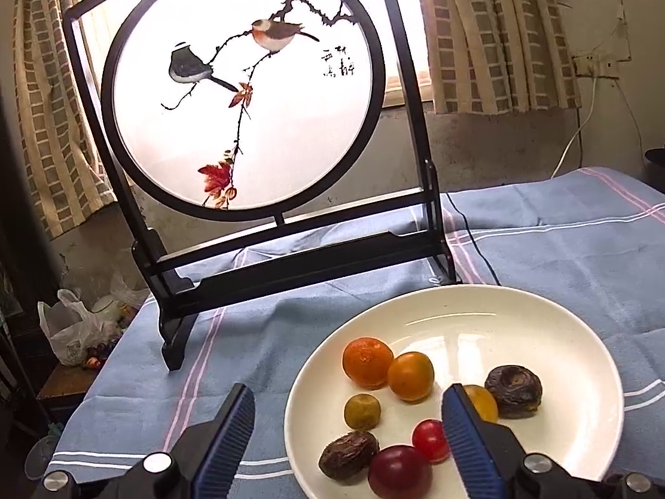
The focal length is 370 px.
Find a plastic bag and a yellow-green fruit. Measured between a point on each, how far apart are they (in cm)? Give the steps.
Plastic bag: pixel (71, 328), depth ~ 91.3 cm
Yellow-green fruit: pixel (360, 412), depth ~ 26.5 cm
Gap across the image ~ 87.2 cm
Depth gap = 91.3 - 26.5 = 64.8 cm
Straight-line distance = sqrt(gap across the image**2 + depth gap**2) = sqrt(87.2**2 + 64.8**2) = 108.6 cm
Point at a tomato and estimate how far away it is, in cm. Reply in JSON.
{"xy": [430, 442], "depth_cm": 22.6}
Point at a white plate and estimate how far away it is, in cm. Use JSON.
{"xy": [470, 328], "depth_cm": 33.1}
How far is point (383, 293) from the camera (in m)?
0.433
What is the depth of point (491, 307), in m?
0.331
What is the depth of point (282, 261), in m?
0.424
